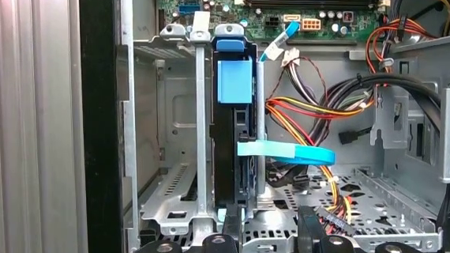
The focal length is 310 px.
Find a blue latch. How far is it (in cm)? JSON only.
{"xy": [287, 152], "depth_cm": 18.1}
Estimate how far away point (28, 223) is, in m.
0.347
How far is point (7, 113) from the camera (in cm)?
33.8
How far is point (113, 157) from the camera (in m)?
0.174
